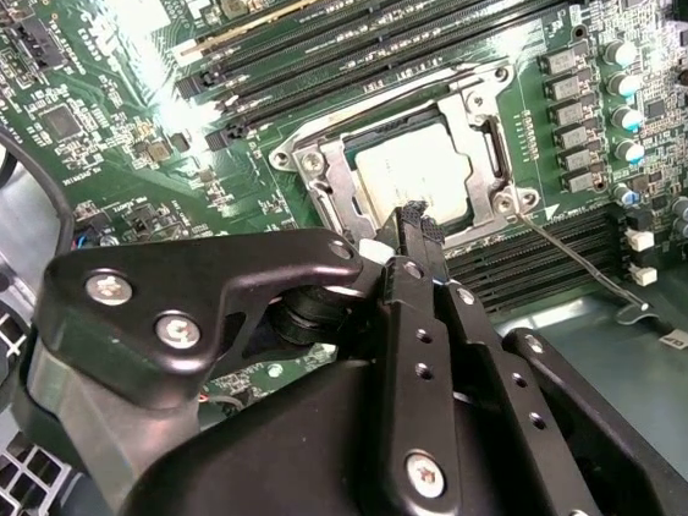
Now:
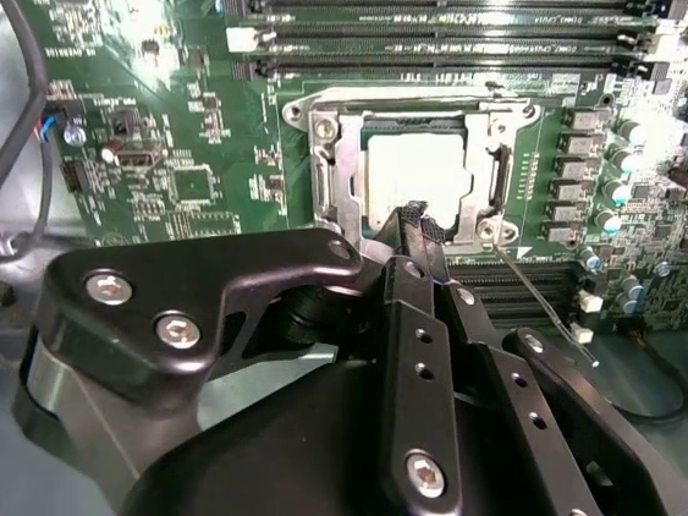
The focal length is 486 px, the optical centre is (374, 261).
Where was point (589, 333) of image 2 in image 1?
[652, 271]
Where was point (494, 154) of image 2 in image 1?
[482, 128]
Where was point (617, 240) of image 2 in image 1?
[650, 166]
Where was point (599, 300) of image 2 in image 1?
[649, 234]
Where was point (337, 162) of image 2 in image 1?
[334, 188]
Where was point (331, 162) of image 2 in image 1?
[329, 190]
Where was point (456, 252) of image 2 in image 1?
[481, 234]
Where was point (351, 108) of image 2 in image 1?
[328, 135]
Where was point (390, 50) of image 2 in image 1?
[345, 69]
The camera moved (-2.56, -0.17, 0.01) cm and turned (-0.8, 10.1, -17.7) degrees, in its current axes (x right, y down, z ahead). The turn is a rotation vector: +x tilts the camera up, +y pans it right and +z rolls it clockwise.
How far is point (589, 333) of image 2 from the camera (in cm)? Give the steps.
Same point in image 1: (652, 271)
Lens distortion: small
Corrected for the turn = (652, 271) rotated by (0.8, -10.1, 17.7) degrees = (535, 329)
Parallax in x = 535 - 589 = -54 px
Pixels from centre = 535 - 374 = 161 px
Depth = (focal length * move right - pixels from centre * move ahead) / parallax = (486 * (-2.56) - 161 * 0.01) / (-54) = (-1244.16 - 1.61) / (-54) = -1245.77 / (-54) = 23.1 cm
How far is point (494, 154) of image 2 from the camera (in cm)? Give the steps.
Same point in image 1: (482, 128)
Lens distortion: small
Corrected for the turn = (482, 128) rotated by (0.8, -10.1, 17.7) degrees = (431, 150)
Parallax in x = 431 - 494 = -63 px
Pixels from centre = 431 - 374 = 57 px
Depth = (focal length * move right - pixels from centre * move ahead) / parallax = (486 * (-2.56) - 57 * 0.01) / (-63) = (-1244.16 - 0.57) / (-63) = -1244.73 / (-63) = 19.8 cm
